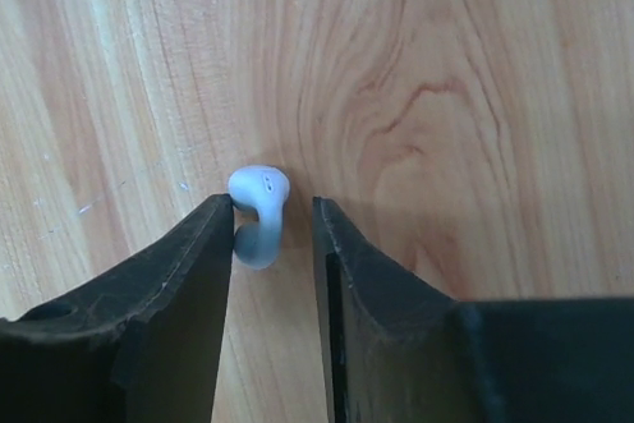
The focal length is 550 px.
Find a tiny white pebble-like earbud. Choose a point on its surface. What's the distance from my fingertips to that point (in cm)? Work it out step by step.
Where the fingertips would meet: at (274, 211), depth ≈ 14.9 cm
Tiny white pebble-like earbud: at (258, 185), depth ≈ 14.9 cm
Forward = object depth - fingertip depth = 14.9 - 14.9 = 0.0 cm
Right of the fingertips ≈ -0.4 cm
Down from the fingertips ≈ -0.7 cm
Straight-line distance = sqrt(forward^2 + right^2 + down^2) = sqrt(0.0^2 + (-0.4)^2 + (-0.7)^2) = 0.8 cm
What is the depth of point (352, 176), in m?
0.15
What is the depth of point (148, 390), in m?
0.07
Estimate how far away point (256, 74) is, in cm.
15.1
